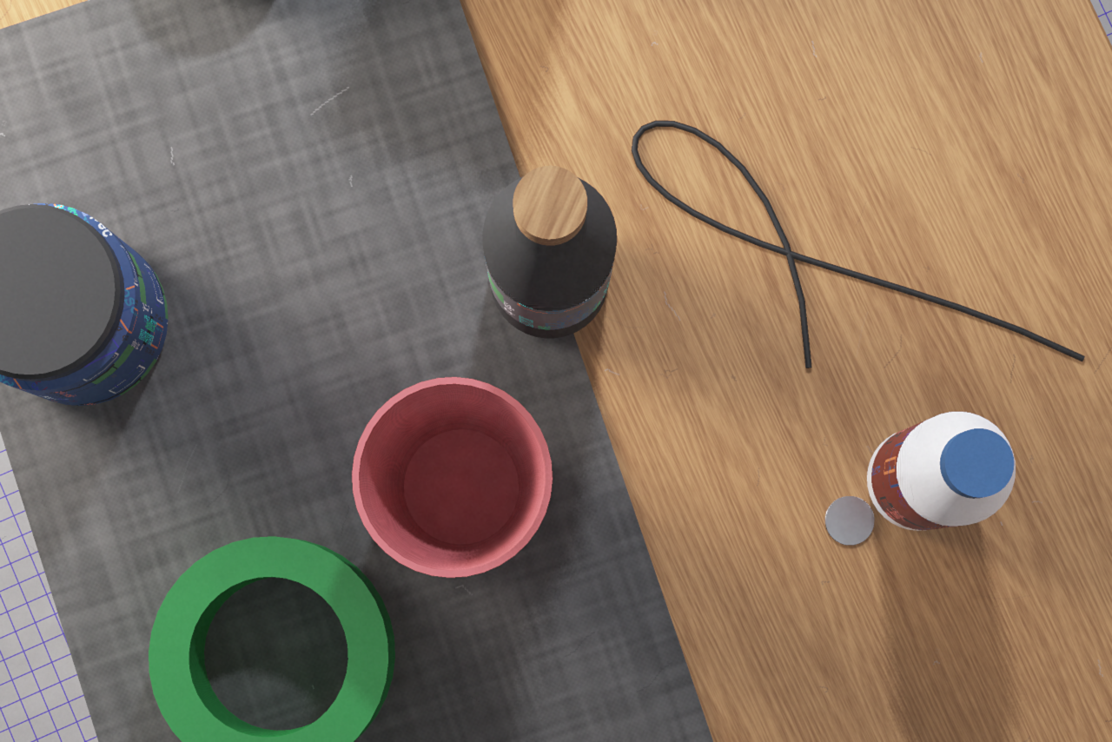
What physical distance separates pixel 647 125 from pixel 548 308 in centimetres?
17.4

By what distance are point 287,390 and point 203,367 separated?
0.144ft

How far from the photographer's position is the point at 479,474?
43.70 inches

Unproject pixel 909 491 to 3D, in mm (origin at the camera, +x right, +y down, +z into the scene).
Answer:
(160, 54, 1005)

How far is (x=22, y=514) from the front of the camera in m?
1.970

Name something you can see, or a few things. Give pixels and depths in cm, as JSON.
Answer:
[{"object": "jar", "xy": [75, 307], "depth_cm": 100.5}, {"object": "bottle", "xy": [942, 473], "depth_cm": 96.9}]

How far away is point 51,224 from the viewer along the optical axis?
1008mm

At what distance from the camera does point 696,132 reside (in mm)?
1130

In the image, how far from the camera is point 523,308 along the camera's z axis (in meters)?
1.018

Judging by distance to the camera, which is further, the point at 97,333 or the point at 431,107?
the point at 431,107

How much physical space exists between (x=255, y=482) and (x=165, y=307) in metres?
0.099

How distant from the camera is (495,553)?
1021 mm

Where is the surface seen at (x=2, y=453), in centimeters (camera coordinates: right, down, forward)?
(-49.3, 7.4, 197.5)

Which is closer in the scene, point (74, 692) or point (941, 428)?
point (941, 428)

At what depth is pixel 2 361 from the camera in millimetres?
1002

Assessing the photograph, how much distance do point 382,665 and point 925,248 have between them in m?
0.345

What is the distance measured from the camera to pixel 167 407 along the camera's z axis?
3.663ft

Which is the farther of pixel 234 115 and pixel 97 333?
pixel 234 115
